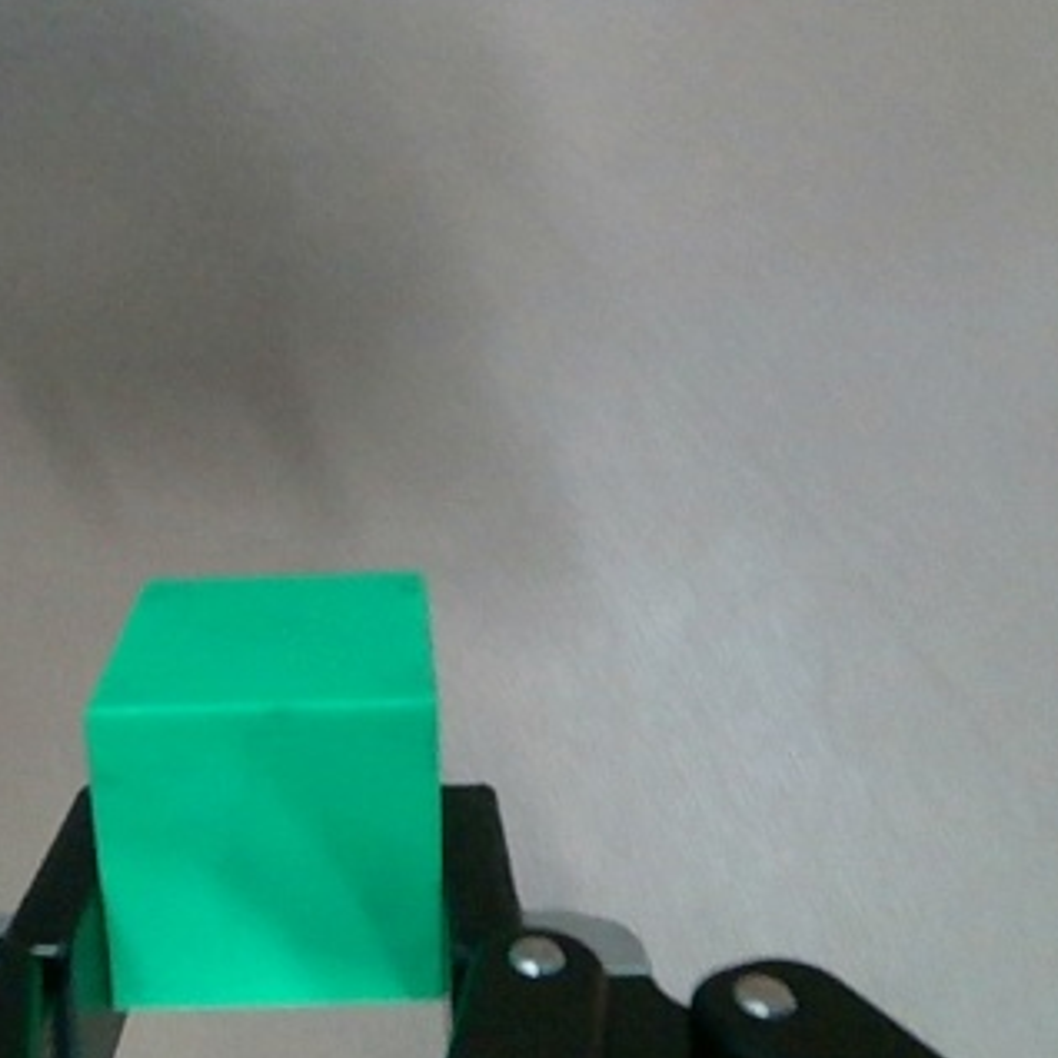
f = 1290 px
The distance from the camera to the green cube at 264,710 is 5 in.
